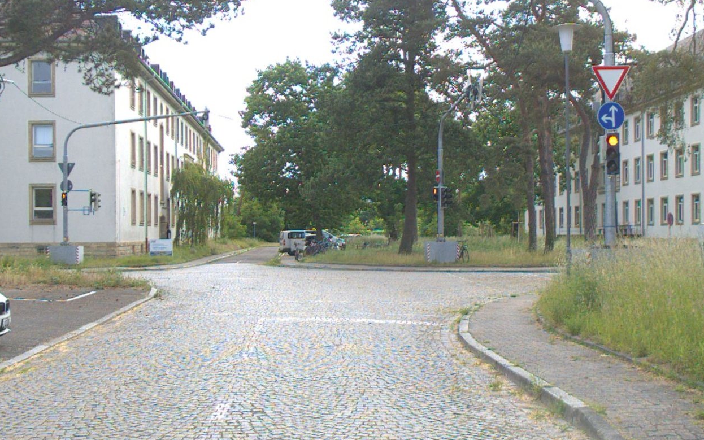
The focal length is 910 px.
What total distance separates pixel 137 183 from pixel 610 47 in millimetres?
31958

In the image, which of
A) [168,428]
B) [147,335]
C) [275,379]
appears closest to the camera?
[168,428]

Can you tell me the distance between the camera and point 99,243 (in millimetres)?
52146

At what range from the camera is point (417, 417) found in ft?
25.1

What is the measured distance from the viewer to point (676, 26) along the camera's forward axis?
2476 cm

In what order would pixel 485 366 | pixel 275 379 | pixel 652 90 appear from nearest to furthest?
pixel 275 379, pixel 485 366, pixel 652 90

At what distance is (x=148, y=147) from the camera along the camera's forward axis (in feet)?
210

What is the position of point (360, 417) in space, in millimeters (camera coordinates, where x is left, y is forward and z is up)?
(-66, 7693, -1587)

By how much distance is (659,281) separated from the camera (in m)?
11.3

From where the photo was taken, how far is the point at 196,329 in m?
15.0

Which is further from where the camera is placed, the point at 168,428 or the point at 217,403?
the point at 217,403

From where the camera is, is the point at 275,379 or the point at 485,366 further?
the point at 485,366

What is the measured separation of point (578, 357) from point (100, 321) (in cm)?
945

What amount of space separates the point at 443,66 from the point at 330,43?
28.3 feet

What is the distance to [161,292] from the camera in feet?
81.2

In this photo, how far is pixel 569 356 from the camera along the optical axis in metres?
10.9

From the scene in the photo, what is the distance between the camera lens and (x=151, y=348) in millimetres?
12430

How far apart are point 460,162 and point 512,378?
35089 mm

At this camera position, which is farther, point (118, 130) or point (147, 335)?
point (118, 130)

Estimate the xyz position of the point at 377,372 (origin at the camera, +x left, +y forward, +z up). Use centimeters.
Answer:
(-28, 1024, -164)

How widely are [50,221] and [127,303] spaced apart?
111 feet

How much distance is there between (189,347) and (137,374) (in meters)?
2.34

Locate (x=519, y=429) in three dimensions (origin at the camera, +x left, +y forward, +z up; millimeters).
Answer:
(-1354, 7395, -1620)
